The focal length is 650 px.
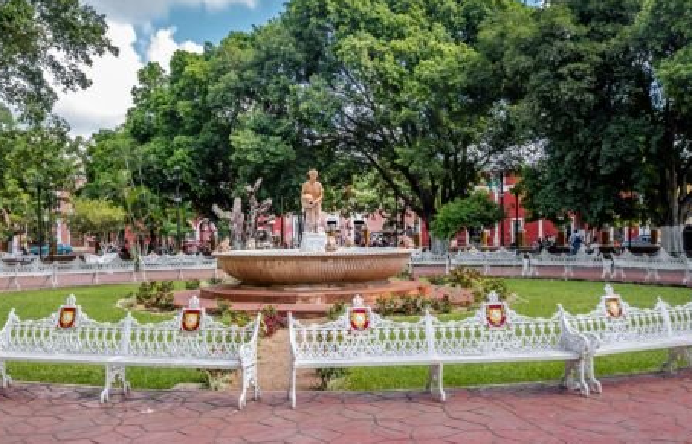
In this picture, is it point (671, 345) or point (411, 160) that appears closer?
point (671, 345)

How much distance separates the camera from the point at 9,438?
5417mm

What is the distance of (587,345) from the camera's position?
677 cm

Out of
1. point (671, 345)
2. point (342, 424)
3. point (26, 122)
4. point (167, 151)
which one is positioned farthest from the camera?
point (167, 151)

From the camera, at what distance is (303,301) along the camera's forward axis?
12.9m

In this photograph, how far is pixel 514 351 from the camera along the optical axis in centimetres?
707

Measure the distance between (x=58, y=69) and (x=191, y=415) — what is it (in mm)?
14431

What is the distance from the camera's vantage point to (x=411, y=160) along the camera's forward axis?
2621cm

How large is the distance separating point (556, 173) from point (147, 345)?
1847 cm

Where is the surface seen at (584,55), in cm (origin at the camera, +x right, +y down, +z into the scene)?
(728, -511, 2012)

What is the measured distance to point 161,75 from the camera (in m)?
37.6

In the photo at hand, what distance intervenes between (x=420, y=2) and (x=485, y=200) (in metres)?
8.93

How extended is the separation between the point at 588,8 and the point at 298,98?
11.3 metres

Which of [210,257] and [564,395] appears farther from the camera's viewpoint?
[210,257]

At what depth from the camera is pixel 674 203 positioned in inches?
904

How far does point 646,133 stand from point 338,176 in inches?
630

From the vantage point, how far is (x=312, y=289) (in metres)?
13.5

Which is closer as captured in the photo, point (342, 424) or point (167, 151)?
point (342, 424)

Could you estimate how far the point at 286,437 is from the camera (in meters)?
5.45

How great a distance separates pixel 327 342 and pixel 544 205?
1773 cm

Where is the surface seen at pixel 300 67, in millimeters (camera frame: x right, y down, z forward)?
(-1999, -6707, 27963)

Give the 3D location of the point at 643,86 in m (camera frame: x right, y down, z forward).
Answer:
(9.45, -4.33, 21.00)

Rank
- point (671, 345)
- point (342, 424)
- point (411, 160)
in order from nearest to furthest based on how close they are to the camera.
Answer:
point (342, 424) < point (671, 345) < point (411, 160)
